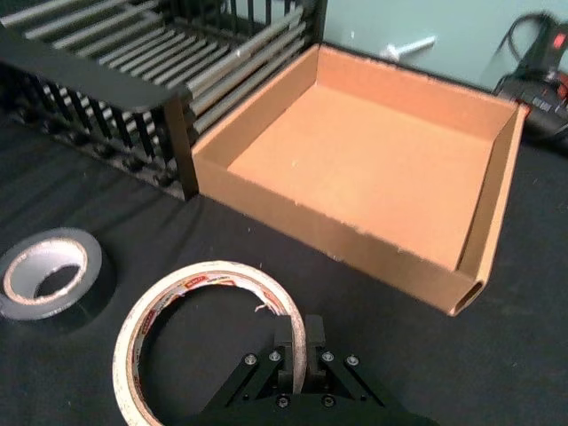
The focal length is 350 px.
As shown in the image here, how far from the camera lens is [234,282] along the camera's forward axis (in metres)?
0.203

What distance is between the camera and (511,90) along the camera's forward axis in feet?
1.012

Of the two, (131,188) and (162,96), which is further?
(131,188)

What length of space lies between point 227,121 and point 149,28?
247mm

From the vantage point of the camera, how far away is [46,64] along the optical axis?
0.220m

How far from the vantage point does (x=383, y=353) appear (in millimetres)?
195

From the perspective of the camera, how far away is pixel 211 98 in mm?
246

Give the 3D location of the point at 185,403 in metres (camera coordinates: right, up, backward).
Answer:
(-0.051, -0.094, -0.176)

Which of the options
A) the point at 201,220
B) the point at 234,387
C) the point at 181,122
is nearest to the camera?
the point at 234,387

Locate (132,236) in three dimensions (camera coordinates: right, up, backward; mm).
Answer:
(-107, -13, -242)

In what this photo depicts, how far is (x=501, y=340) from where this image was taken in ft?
0.661

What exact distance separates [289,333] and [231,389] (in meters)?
0.039

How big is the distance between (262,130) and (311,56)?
0.324ft

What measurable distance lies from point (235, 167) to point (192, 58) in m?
0.174

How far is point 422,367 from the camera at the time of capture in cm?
19.1

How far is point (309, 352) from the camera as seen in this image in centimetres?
16.0

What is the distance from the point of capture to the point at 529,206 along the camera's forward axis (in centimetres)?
27.2

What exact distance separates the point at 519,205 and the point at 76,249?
0.318 metres

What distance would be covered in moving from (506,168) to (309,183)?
14.0cm

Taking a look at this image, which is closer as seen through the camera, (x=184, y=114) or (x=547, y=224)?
(x=184, y=114)

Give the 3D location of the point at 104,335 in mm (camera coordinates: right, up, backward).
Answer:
(-103, -66, -197)

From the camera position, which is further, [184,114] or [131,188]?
[131,188]

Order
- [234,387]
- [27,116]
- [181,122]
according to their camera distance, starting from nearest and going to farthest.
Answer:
[234,387], [181,122], [27,116]
